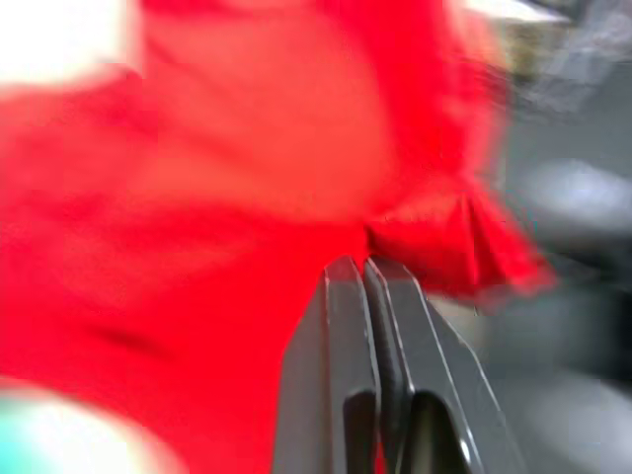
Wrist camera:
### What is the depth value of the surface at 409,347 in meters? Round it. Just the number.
0.06

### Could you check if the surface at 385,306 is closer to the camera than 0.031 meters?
No.

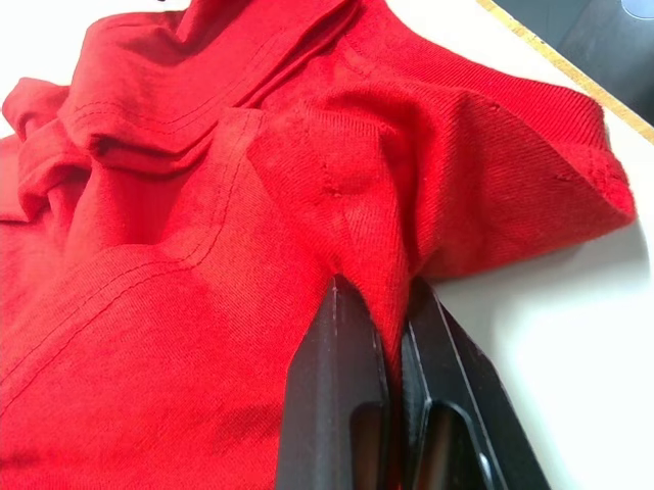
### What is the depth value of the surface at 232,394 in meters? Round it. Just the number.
0.09

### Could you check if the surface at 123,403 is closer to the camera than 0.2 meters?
Yes.

